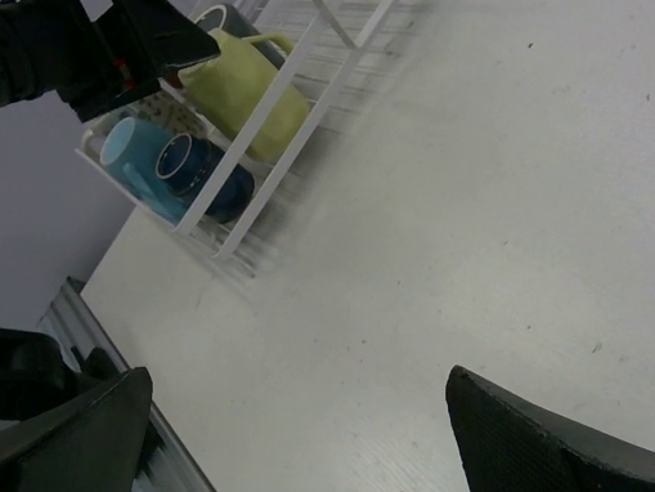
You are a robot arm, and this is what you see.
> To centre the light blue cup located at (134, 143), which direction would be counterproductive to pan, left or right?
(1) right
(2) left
1
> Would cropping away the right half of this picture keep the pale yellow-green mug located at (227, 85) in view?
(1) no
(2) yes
2
